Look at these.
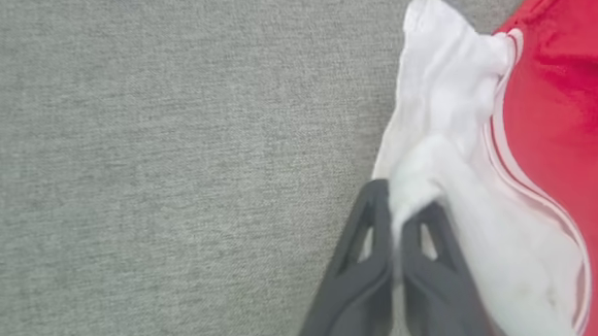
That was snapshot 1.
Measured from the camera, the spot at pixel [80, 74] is 8.9 inches away.
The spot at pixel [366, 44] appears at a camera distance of 9.1 inches.
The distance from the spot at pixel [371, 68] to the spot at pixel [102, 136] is 4.4 inches.
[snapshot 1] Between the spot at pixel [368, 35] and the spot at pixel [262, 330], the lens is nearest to the spot at pixel [262, 330].
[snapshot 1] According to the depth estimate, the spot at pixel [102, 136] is 8.5 inches from the camera.
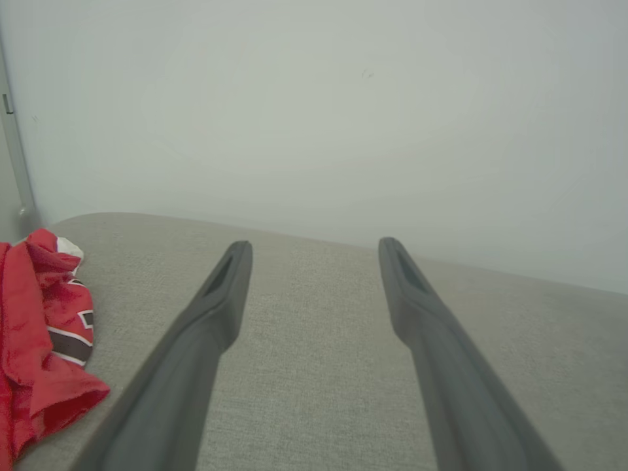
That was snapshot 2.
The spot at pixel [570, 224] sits 25.2 inches from the camera.
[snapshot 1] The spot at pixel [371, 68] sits 8.9 inches from the camera.
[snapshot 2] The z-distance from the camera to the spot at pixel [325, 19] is 20.2 inches.
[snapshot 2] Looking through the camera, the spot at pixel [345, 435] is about 8.8 inches away.
